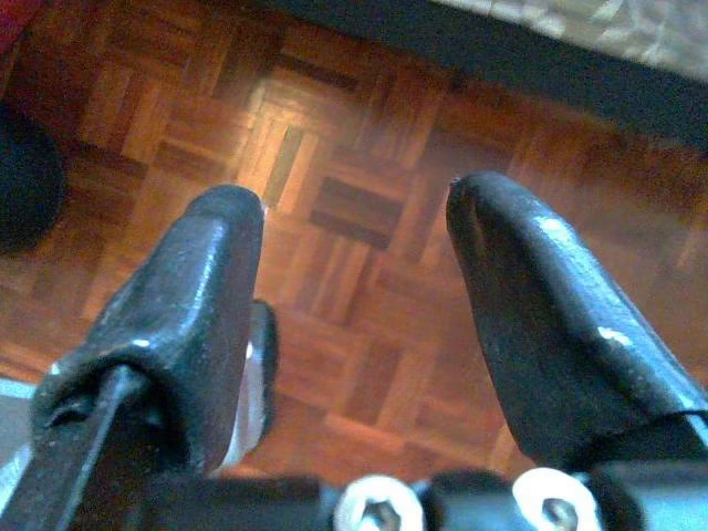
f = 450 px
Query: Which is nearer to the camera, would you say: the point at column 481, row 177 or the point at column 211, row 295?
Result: the point at column 211, row 295
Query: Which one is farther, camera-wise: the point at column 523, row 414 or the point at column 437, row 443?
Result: the point at column 437, row 443
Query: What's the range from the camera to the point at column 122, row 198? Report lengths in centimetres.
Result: approximately 66.6 centimetres
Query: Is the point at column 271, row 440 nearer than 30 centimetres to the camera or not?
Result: no
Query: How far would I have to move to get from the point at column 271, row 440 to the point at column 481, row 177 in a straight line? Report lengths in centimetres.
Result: approximately 68.3 centimetres
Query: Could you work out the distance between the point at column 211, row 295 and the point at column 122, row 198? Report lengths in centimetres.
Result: approximately 70.0 centimetres
